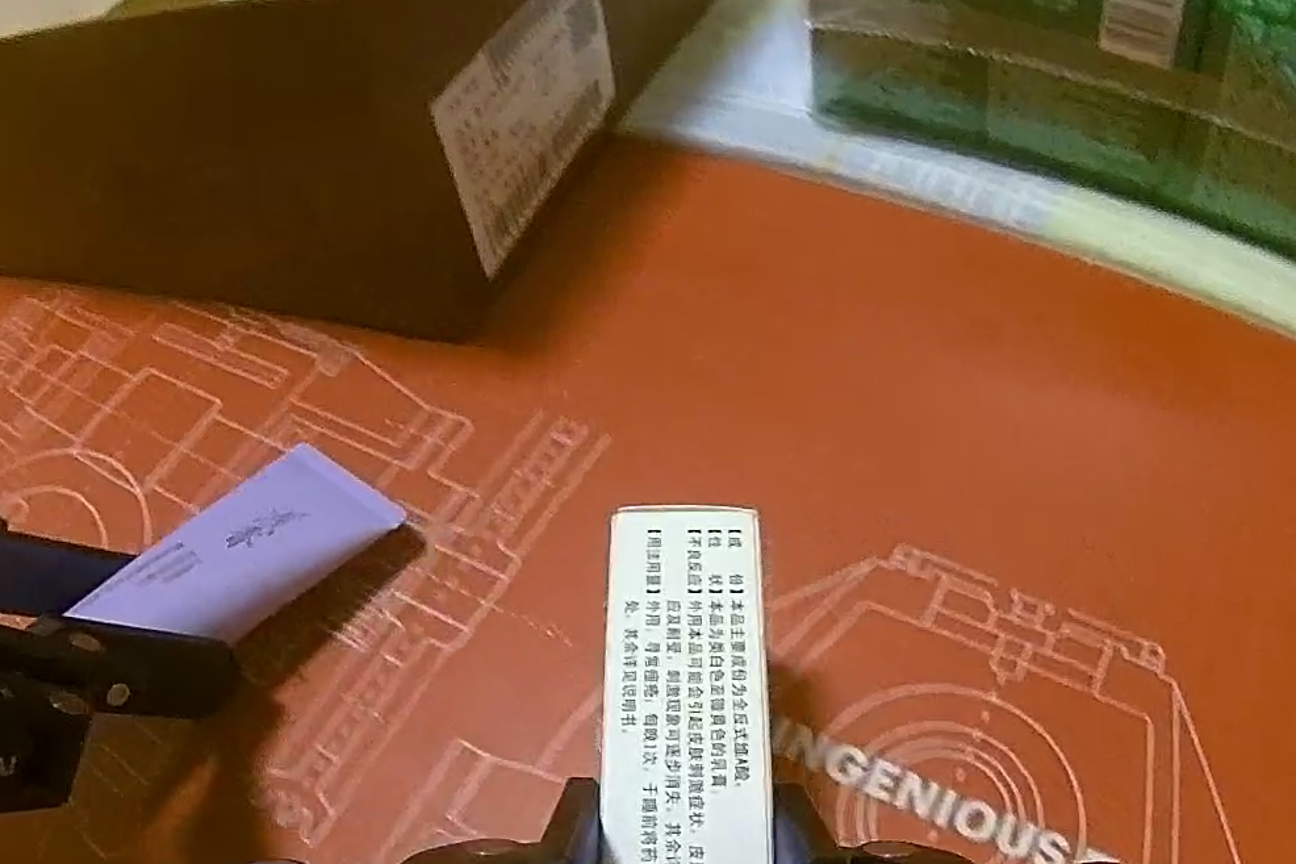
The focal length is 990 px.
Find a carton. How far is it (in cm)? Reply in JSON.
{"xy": [688, 713], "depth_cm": 13.7}
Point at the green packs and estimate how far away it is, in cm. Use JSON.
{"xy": [1213, 95], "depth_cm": 24.1}
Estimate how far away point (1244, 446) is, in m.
0.24
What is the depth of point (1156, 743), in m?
0.20
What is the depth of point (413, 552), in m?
0.24
